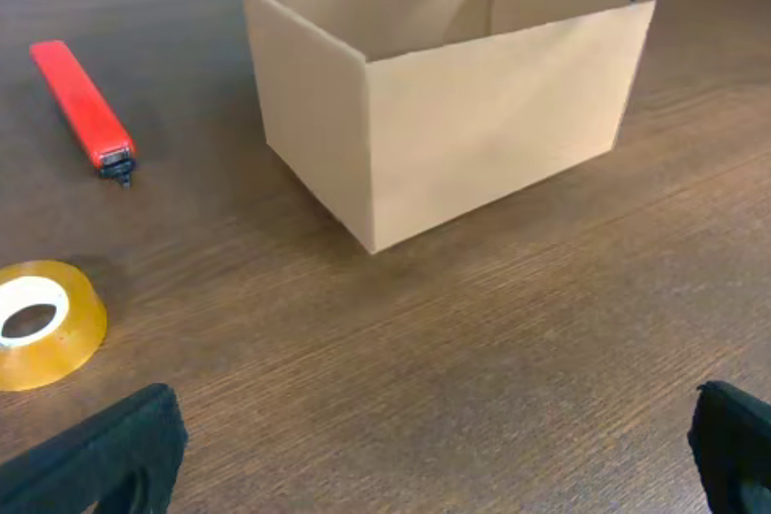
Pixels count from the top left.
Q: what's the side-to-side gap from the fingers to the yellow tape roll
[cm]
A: Roughly 19.0 centimeters left for the yellow tape roll.
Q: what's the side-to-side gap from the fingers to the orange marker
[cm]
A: Roughly 20.3 centimeters left for the orange marker.
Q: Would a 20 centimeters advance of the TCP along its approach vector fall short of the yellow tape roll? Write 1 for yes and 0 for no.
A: 0
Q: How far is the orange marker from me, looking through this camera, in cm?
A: It's 29.2 centimeters away.
